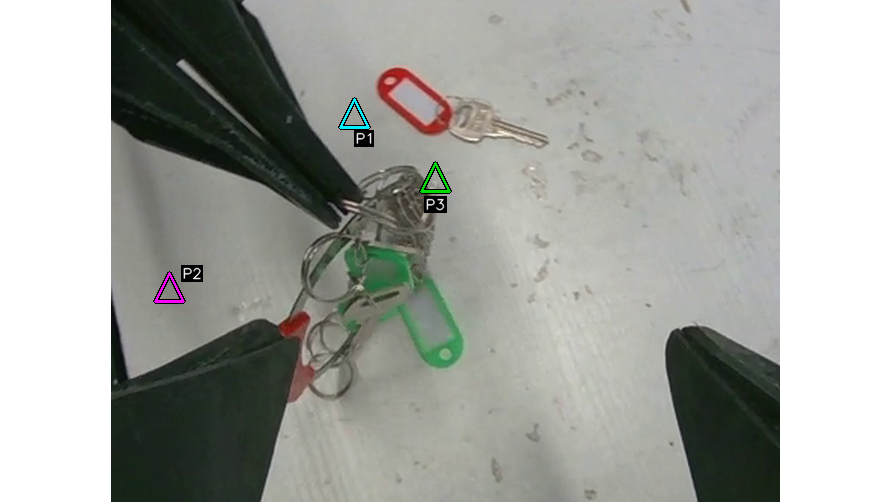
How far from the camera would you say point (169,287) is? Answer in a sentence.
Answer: The range from the camera to point (169,287) is 34.3 centimetres.
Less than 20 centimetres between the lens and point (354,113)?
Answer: no
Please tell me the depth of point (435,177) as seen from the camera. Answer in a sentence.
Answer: The distance between the camera and point (435,177) comes out to 34.9 centimetres.
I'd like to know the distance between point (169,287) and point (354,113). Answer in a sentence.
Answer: The distance of point (169,287) from point (354,113) is about 13.2 centimetres.
